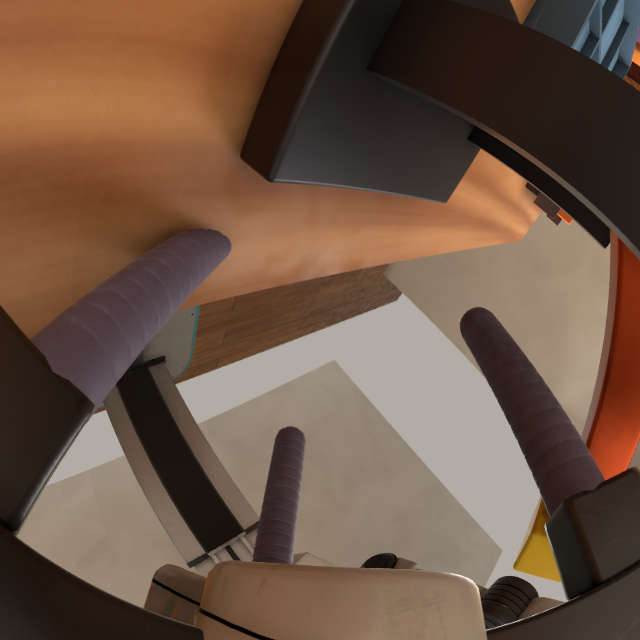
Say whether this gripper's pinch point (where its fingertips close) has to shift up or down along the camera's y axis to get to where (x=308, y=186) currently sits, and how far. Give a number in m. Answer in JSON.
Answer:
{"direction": "up", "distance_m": 0.058}

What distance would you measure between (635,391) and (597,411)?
1.5cm

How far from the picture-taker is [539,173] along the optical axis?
0.325ft

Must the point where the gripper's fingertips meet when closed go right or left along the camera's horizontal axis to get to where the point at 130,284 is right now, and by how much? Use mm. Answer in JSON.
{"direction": "left", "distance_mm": 42}

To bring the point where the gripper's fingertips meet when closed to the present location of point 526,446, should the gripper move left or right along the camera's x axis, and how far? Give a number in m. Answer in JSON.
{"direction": "right", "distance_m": 0.052}

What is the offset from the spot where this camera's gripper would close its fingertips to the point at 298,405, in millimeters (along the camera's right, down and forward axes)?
(-197, 757, 2619)

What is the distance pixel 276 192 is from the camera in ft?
0.334

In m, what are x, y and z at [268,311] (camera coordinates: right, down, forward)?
(-0.287, -0.047, 1.744)

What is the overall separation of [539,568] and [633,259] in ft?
0.400

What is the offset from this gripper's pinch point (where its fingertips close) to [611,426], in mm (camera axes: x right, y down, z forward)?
(87, 25, -75)

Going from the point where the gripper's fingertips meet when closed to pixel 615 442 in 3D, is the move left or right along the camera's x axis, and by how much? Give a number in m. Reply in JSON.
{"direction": "right", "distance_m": 0.090}

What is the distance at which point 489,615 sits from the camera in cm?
28.9

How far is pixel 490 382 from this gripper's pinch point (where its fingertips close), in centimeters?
7.1

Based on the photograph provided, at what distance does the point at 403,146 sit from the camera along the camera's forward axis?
0.313 ft

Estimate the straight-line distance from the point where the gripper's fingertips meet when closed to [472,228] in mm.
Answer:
238

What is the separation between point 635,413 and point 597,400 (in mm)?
15

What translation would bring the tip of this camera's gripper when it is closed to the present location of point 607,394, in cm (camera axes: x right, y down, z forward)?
(8.3, 1.4, -7.5)

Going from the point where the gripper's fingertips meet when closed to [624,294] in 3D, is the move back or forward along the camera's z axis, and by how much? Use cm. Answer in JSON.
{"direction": "back", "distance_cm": 8.2}

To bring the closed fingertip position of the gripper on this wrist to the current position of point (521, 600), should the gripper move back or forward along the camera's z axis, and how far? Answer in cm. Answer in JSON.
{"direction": "forward", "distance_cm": 15.2}

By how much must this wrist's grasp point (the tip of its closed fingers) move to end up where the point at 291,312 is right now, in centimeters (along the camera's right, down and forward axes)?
(-17.9, -5.5, 179.2)
